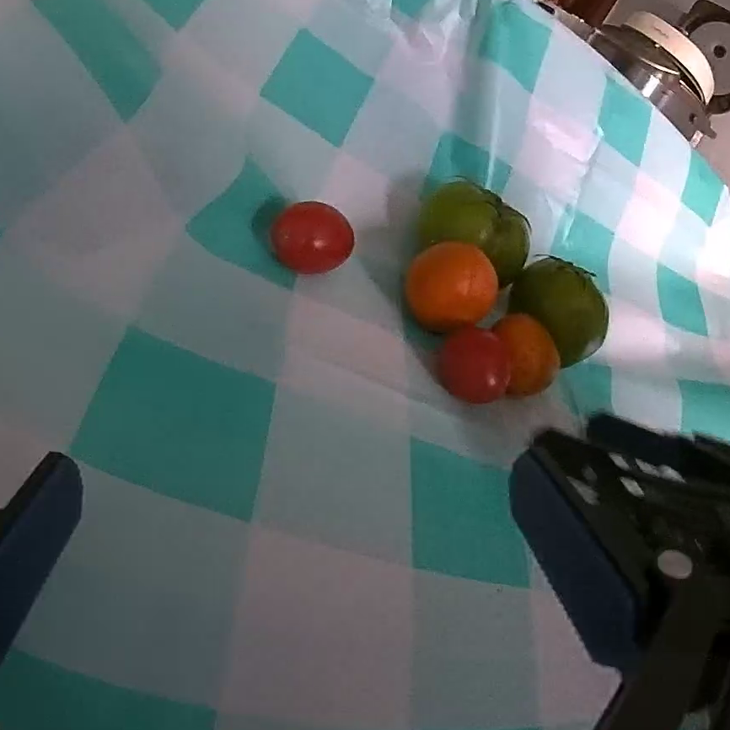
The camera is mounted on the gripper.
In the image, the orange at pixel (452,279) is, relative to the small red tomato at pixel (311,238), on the right.
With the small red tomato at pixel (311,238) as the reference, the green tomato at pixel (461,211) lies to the right in the picture.
